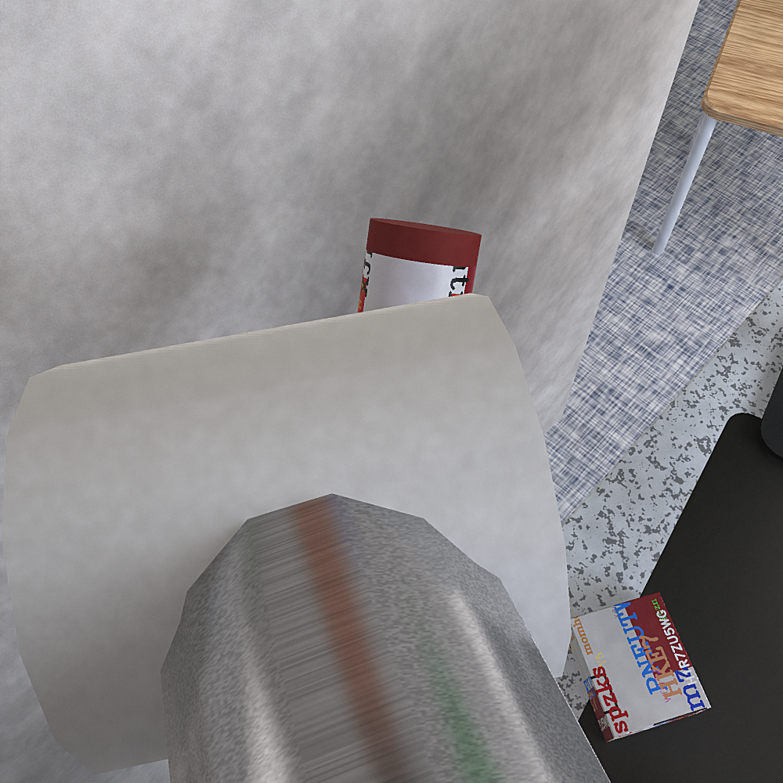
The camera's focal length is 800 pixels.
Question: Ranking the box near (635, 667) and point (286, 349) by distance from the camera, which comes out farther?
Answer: The box near (635, 667) is farther.

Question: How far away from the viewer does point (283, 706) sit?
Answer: 5.3 inches from the camera.

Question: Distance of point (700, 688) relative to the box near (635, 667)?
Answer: About 1.8 inches apart.

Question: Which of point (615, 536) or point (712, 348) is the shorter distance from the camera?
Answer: It's point (615, 536).

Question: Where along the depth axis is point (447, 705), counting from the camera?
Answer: 5.2 inches or so.

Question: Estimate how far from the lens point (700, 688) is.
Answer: That's 22.3 inches.

